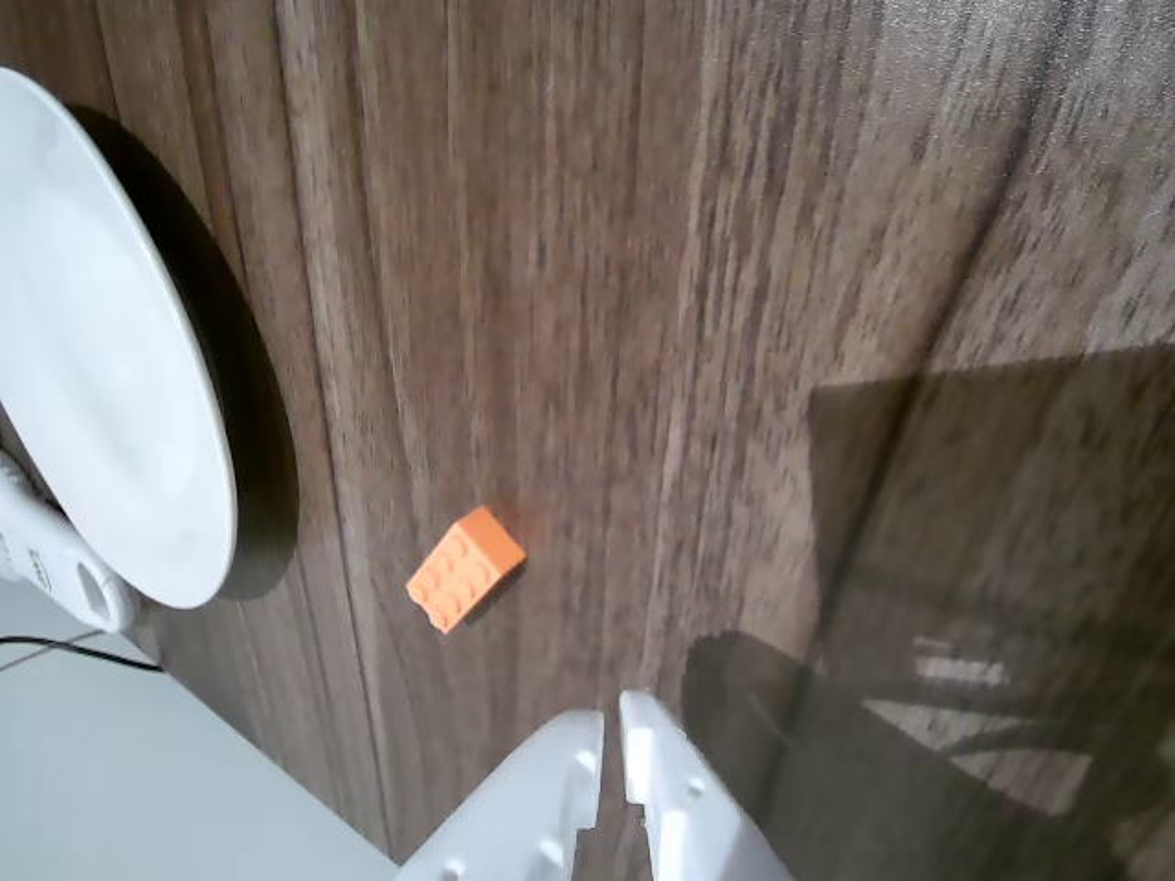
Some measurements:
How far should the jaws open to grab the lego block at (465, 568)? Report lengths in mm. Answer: About 18 mm.
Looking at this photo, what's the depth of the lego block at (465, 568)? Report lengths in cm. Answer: About 16 cm.
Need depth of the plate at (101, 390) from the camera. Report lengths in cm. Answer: About 26 cm.
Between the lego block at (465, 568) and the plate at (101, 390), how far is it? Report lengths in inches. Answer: About 8 in.
